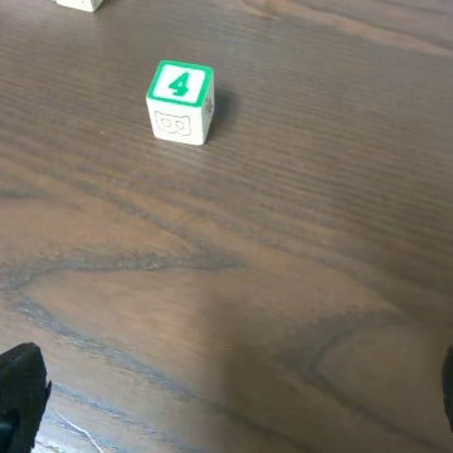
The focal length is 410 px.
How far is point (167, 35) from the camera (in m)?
0.27
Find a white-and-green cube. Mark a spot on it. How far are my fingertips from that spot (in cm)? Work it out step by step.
Where the fingertips would meet: at (236, 374), depth: about 9.5 cm
White-and-green cube: at (181, 88), depth: about 21.0 cm
Forward = object depth - fingertip depth = 21.0 - 9.5 = 11.5 cm
Right of the fingertips: about -2.9 cm
Down from the fingertips: about -10.5 cm
Straight-line distance = sqrt(forward^2 + right^2 + down^2) = sqrt(11.5^2 + (-2.9)^2 + (-10.5)^2) = 15.8 cm
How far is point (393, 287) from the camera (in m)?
0.20
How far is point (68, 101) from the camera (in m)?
0.24
